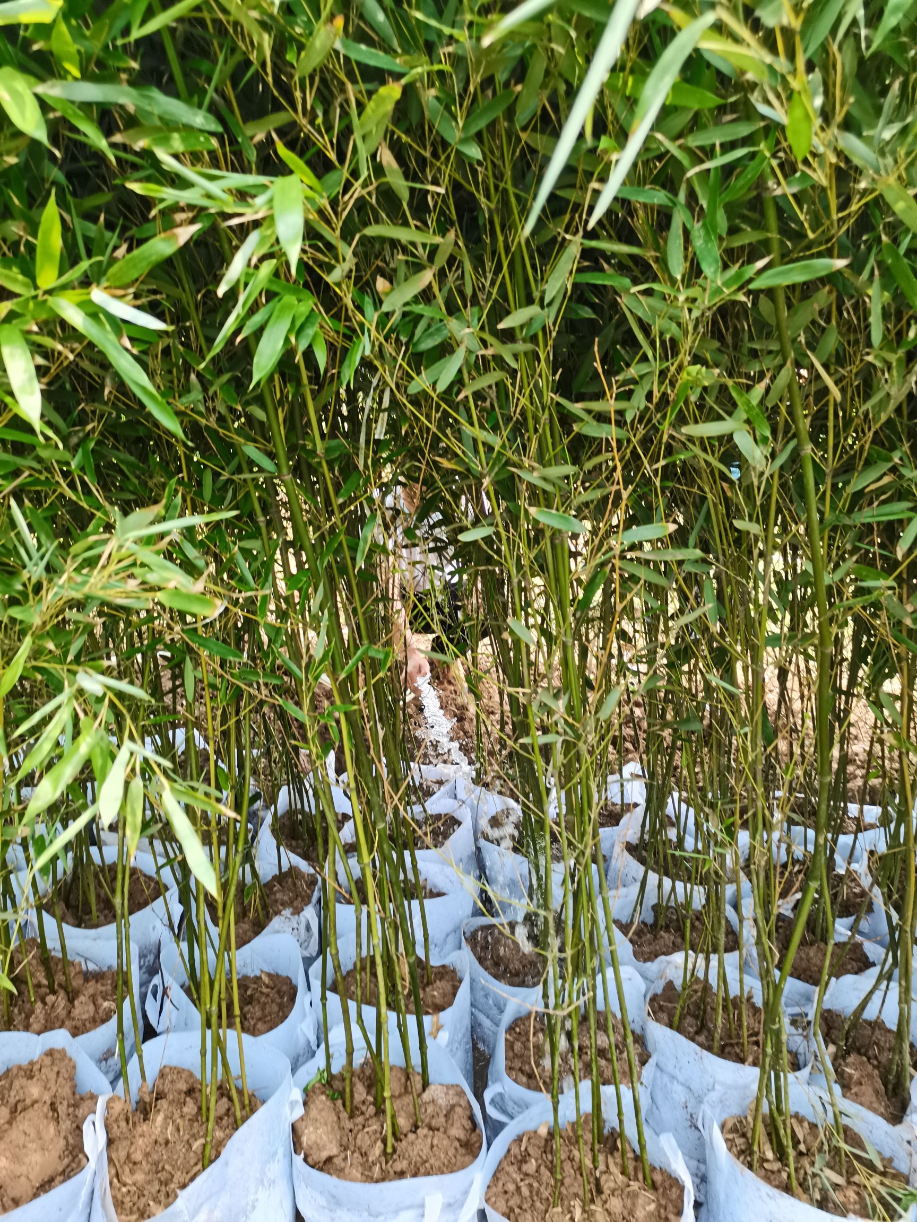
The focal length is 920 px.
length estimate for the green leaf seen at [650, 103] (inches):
5.3
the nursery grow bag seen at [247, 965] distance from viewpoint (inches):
57.2
